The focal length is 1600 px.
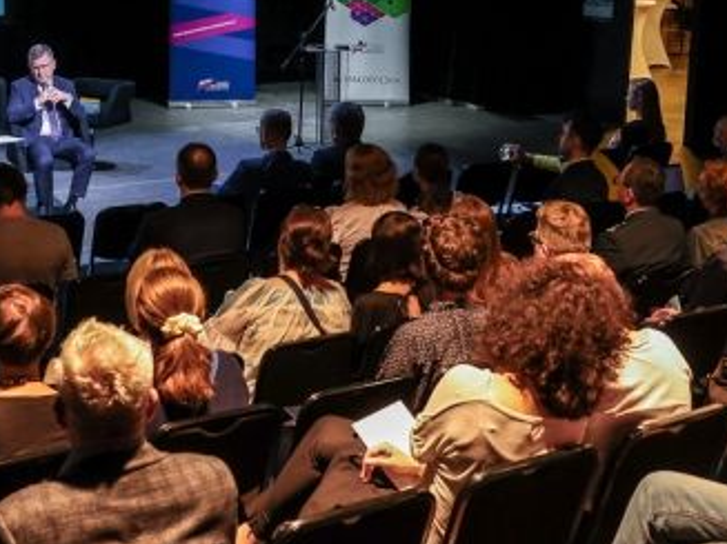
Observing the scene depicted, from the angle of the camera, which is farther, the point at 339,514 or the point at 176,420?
the point at 176,420

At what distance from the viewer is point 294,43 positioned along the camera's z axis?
56.2 ft

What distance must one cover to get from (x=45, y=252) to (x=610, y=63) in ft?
34.0

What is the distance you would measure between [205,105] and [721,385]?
11402mm

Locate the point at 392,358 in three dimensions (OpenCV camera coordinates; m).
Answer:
(0.08, 0.25, 4.70)

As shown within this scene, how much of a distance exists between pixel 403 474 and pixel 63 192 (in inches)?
320

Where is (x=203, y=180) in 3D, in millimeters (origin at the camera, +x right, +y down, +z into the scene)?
(-740, -421, 7343)

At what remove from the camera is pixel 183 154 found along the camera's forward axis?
7.23 metres

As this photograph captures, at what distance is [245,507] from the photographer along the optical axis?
4.24 metres

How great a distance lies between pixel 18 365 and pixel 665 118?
40.6ft

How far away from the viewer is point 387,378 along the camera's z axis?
15.2ft

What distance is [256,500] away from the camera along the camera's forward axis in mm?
4143

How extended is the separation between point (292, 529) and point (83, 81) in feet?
33.4

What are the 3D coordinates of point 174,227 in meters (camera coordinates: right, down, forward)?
(-0.85, -0.20, 7.17)

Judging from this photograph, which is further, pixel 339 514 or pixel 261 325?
pixel 261 325

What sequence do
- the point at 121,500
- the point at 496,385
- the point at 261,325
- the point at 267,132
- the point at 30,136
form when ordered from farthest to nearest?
the point at 30,136, the point at 267,132, the point at 261,325, the point at 496,385, the point at 121,500

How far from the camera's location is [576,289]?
12.2ft

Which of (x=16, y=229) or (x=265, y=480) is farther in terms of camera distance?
(x=16, y=229)

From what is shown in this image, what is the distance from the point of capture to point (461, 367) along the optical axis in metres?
3.83

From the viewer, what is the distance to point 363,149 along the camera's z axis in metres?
6.76

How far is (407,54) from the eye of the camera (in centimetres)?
1603

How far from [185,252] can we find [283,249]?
1941mm

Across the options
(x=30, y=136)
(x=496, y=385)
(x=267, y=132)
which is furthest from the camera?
(x=30, y=136)
